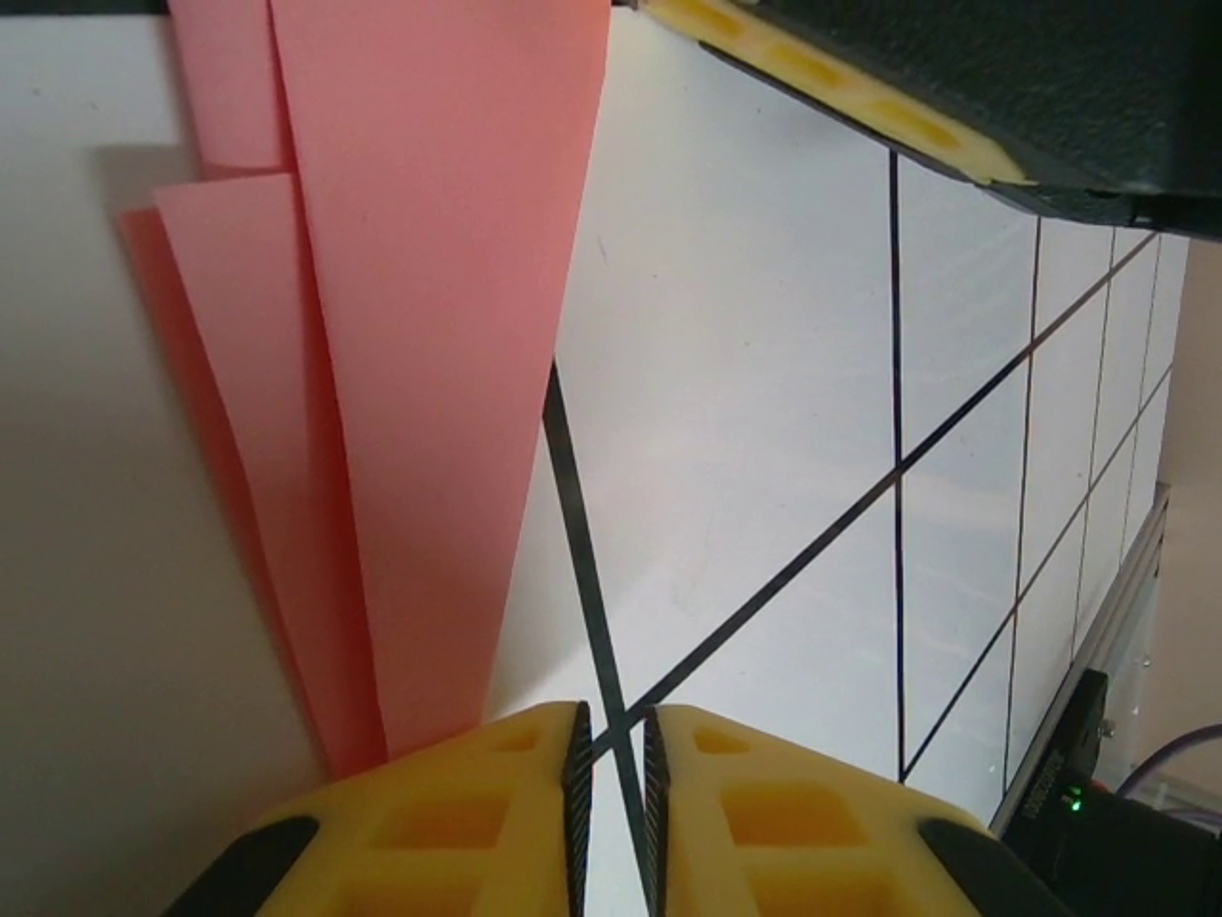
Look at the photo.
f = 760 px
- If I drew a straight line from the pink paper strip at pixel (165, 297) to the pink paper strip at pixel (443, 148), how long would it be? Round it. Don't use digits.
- Three centimetres
